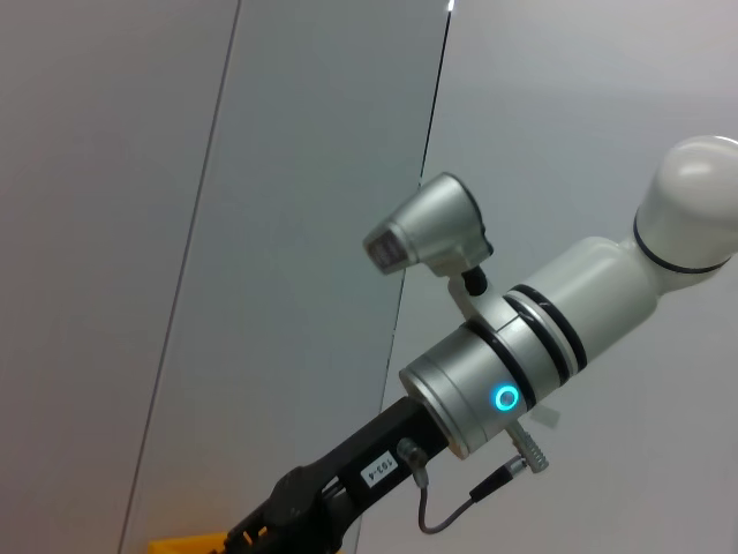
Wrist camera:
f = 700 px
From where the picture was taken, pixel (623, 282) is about forty centimetres away.
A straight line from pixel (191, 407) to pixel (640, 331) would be forty-nine centimetres long.
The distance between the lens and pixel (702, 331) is seventy-four centimetres.
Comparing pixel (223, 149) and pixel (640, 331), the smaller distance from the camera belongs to pixel (223, 149).
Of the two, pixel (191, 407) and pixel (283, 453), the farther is pixel (283, 453).
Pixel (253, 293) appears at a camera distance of sixty-one centimetres.
